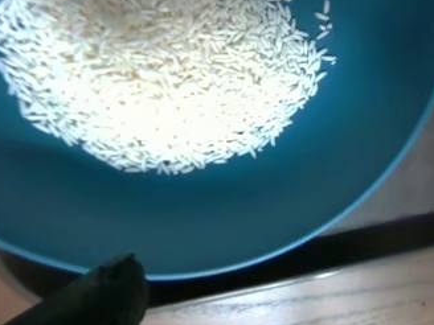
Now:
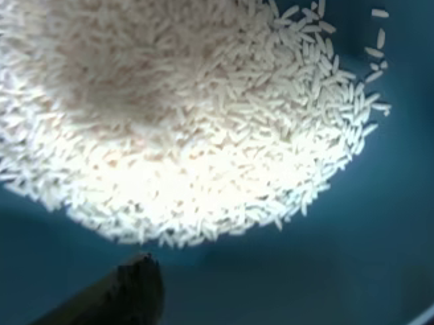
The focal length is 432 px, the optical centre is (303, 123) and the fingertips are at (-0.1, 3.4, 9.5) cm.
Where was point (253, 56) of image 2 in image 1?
[230, 18]
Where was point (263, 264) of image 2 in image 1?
[243, 182]
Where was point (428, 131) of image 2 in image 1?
[363, 72]
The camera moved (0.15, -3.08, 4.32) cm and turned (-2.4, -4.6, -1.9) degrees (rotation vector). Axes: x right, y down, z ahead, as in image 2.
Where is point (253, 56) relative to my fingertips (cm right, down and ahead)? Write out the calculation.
Match in image 1: (230, 18)
Lens distortion: small
With the camera's turn undone = (230, 18) rotated by (2.4, 4.6, 1.9) degrees = (268, -2)
Disparity in y = -2 - 56 = -58 px
Pixels from centre = -2 - 123 = -125 px
Depth = (focal length * move down - pixels from centre * move ahead) / disparity = (432 * (-3.08) - (-125) * 4.32) / (-58) = (-1330.56 - (-540)) / (-58) = -790.56 / (-58) = 13.6 cm
Right of the camera = (x - centre x) * depth / focal length = (253 - 303) * 13.6 / 432 = -1.6 cm
Down from the camera = (y - centre y) * depth / focal length = (56 - 123) * 13.6 / 432 = -2.1 cm
From the fingertips = (right, down, depth) - fingertips = (-1.6, -2.1, 13.6) - (-0.1, 3.4, 9.5) = (-1.5, -5.5, 4.1) cm
Between the fingers? no
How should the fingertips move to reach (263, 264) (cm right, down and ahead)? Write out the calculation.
Match in image 1: (243, 182)
Lens distortion: small
With the camera's turn undone = (243, 182) rotated by (2.4, 4.6, 1.9) degrees = (277, 162)
Disparity in y = 162 - 264 = -102 px
Pixels from centre = 162 - 123 = 39 px
Depth = (focal length * move down - pixels from centre * move ahead) / disparity = (432 * (-3.08) - 39 * 4.32) / (-102) = (-1330.56 - 168.48) / (-102) = -1499.04 / (-102) = 14.7 cm
Right of the camera = (x - centre x) * depth / focal length = (263 - 303) * 14.7 / 432 = -1.4 cm
Down from the camera = (y - centre y) * depth / focal length = (264 - 123) * 14.7 / 432 = 4.8 cm
From the fingertips = (right, down, depth) - fingertips = (-1.4, 4.8, 14.7) - (-0.1, 3.4, 9.5) = (-1.3, 1.4, 5.2) cm
Between the fingers? no
